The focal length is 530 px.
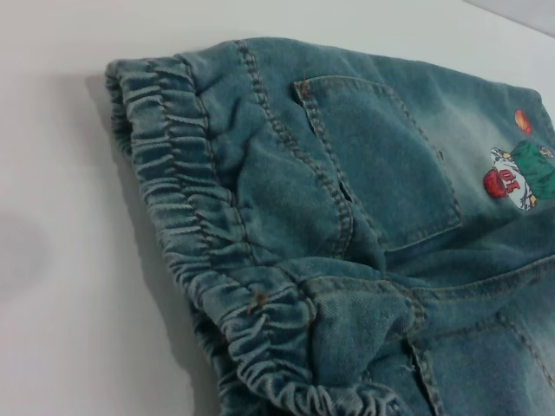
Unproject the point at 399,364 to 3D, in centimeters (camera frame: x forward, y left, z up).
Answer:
(28.1, -6.7, -8.1)

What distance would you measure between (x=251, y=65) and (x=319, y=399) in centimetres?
18.7

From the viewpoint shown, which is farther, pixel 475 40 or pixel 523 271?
pixel 475 40

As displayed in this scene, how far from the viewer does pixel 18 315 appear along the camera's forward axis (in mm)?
200

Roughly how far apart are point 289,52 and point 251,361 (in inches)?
7.91

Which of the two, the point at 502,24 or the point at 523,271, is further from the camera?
the point at 502,24

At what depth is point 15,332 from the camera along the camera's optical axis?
19.7 centimetres

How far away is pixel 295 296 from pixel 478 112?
0.324m

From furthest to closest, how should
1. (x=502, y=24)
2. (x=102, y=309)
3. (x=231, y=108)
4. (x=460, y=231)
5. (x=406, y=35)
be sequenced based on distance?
(x=502, y=24) > (x=406, y=35) > (x=460, y=231) > (x=231, y=108) > (x=102, y=309)

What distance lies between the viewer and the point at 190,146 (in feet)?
0.832

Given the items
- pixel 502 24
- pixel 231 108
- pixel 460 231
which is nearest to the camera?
pixel 231 108

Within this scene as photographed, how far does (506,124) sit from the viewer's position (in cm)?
50.3

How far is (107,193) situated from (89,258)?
0.033 metres

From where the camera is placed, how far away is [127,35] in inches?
11.31

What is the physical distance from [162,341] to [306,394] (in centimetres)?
6.5

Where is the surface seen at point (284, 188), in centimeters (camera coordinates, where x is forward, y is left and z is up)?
(26.6, -0.7, 1.1)

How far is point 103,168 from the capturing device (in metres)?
0.246

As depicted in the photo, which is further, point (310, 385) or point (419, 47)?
point (419, 47)

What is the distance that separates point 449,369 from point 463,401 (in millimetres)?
17

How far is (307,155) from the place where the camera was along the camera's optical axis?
0.971 ft

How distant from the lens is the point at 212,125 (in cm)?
26.6

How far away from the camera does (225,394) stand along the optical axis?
21.6 cm

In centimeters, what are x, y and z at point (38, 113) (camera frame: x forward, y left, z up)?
(23.9, 10.4, 4.4)
